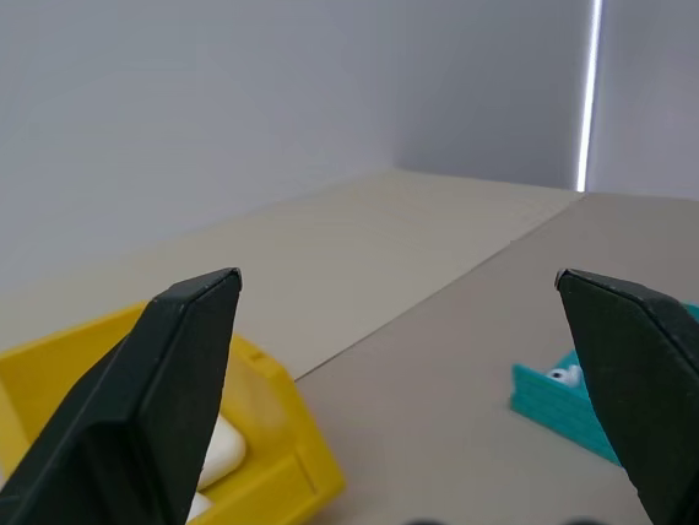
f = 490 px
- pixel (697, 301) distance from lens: 15.8 inches
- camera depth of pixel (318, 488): 8.4 inches
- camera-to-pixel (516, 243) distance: 22.5 inches
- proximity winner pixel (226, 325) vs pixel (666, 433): pixel (666, 433)
